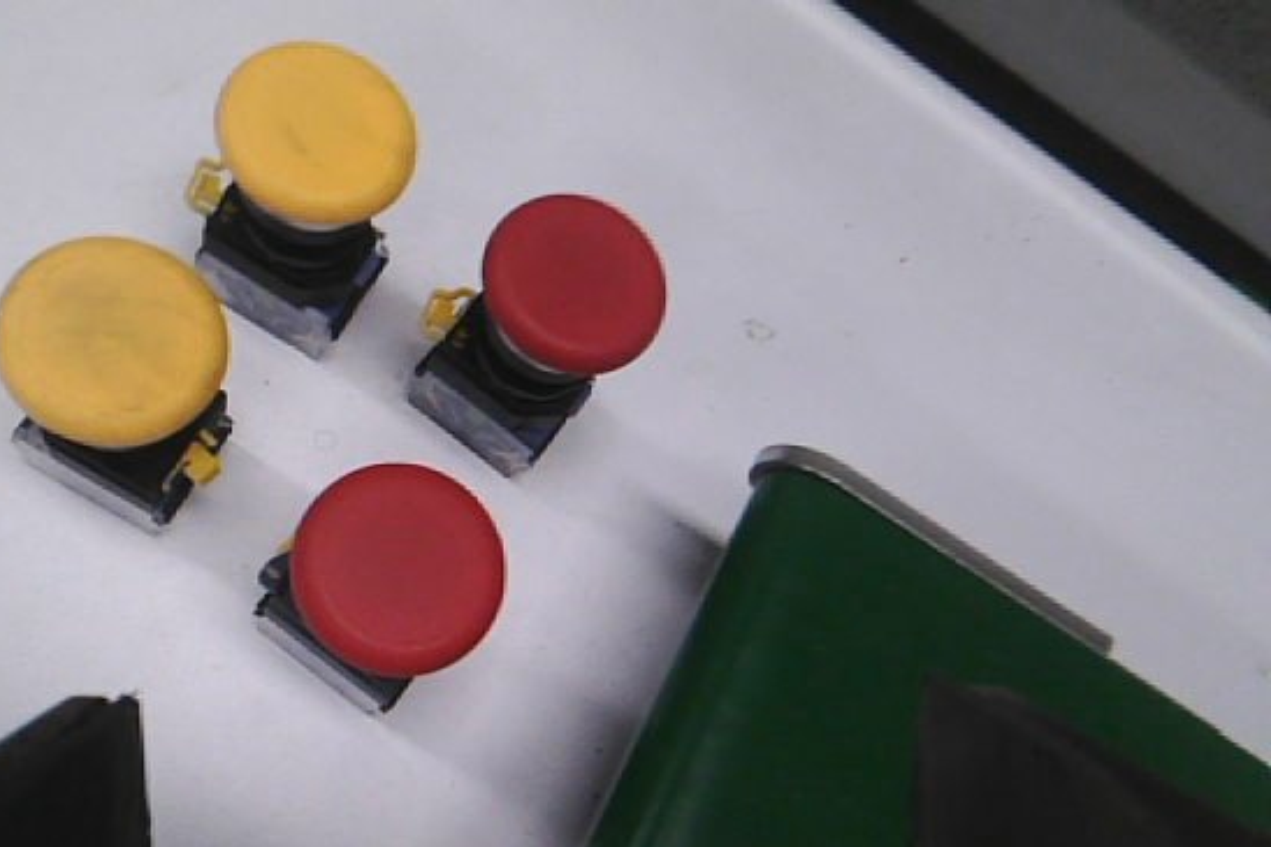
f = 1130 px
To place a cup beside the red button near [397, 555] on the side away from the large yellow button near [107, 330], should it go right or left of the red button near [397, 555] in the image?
right

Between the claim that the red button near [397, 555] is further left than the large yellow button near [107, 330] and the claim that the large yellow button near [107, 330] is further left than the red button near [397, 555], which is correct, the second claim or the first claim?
the second claim

